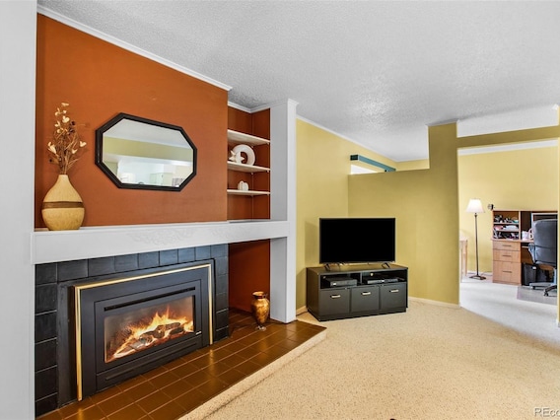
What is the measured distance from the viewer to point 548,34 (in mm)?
2068

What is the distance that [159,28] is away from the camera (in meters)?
2.05

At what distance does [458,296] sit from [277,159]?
120 inches

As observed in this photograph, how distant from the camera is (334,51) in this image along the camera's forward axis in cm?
232

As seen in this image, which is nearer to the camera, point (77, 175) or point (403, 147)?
point (77, 175)

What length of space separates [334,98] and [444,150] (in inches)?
76.0

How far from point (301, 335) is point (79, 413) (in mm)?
1832

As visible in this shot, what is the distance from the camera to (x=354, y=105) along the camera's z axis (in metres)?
3.57

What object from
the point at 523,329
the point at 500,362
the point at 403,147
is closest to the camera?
the point at 500,362

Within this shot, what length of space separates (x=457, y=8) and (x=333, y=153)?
9.65 ft

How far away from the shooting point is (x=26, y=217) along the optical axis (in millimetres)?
1627

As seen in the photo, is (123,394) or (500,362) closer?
(123,394)

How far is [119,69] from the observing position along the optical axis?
7.36 feet

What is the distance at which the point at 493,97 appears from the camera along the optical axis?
322cm

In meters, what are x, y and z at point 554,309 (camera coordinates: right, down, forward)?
(3.63, 1.31, 4.05)

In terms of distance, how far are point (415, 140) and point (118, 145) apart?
479 centimetres

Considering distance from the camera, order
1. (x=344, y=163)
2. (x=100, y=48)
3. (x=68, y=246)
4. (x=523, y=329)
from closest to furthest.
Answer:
(x=68, y=246)
(x=100, y=48)
(x=523, y=329)
(x=344, y=163)

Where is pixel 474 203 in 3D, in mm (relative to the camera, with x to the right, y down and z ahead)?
(3700, -121, 5822)

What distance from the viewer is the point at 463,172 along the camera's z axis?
6271 mm

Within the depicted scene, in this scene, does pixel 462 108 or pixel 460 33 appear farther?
pixel 462 108

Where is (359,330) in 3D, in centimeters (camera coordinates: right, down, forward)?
(88, 133, 339)

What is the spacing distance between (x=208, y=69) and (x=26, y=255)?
1909 millimetres

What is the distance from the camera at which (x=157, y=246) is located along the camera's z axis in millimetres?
2213
